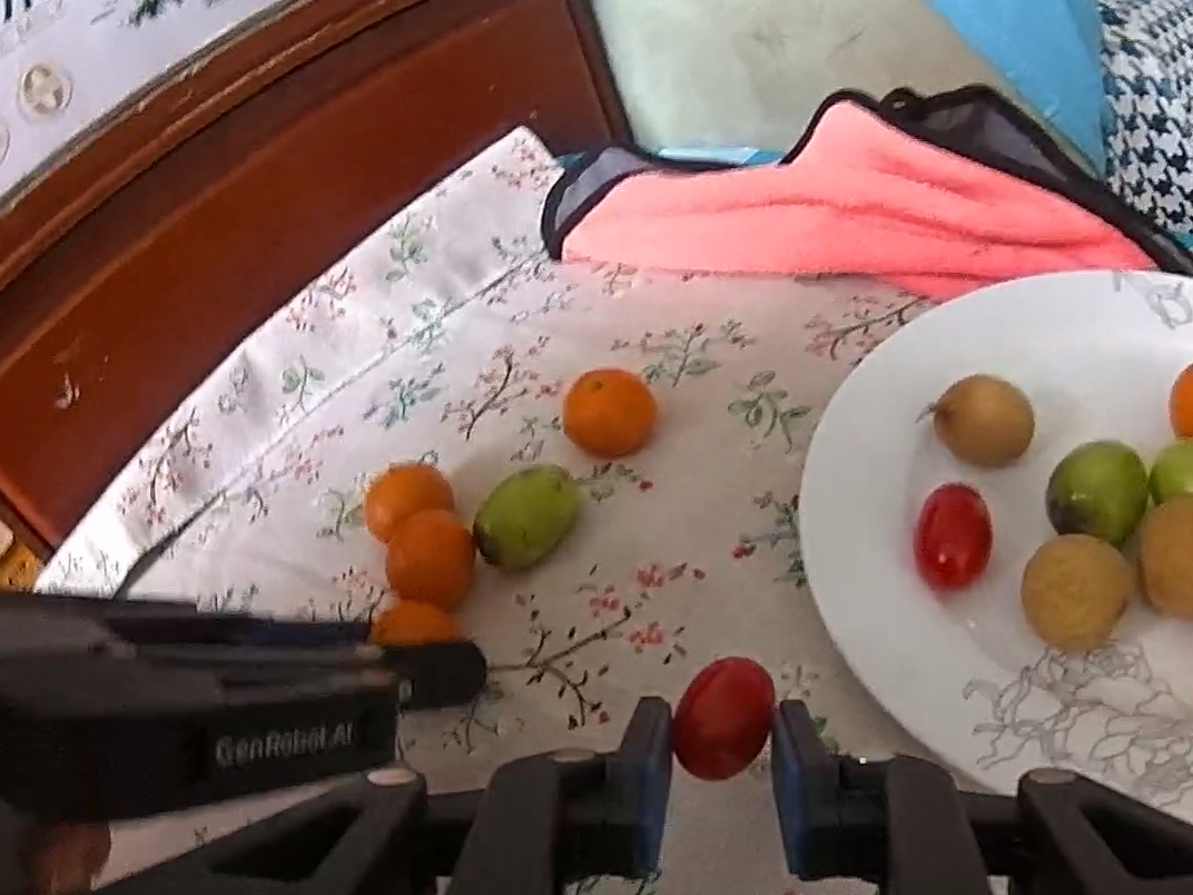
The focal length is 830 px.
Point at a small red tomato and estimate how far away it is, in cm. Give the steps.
Location: (953, 535)
Edges: (914, 537), (992, 537)
Size in pixels = 992 − 914 = 78 px
Actual size ≈ 2.0 cm
Depth = focal length × actual size / size in pixels = 830 × 2.0 / 78 = 21.3 cm
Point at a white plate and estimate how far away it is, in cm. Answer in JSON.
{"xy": [1151, 711], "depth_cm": 17.7}
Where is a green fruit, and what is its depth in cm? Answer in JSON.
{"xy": [1095, 495], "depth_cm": 19.5}
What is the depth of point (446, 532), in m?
0.251
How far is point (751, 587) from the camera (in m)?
0.238
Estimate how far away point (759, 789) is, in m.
0.195
